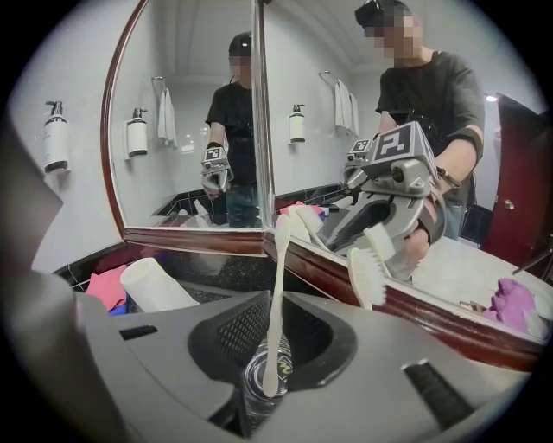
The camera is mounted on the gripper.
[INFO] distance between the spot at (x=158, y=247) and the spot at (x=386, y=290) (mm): 334
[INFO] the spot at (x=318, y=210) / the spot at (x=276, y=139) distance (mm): 342
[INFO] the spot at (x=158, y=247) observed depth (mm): 197
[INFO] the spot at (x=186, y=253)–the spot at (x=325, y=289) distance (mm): 220
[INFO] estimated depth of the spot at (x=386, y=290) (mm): 70
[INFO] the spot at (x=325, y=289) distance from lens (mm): 107
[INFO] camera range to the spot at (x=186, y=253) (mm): 194
